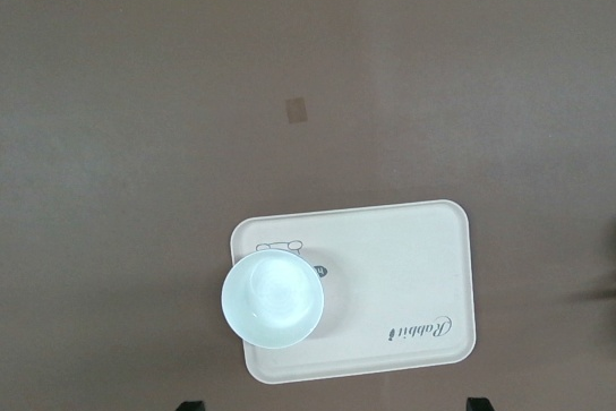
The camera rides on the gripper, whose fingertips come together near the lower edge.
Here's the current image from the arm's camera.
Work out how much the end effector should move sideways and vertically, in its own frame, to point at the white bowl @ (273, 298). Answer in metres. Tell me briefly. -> Move 0.108 meters to the left and 0.044 meters down.
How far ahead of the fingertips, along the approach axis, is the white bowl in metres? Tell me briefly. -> Roughly 0.390 meters.
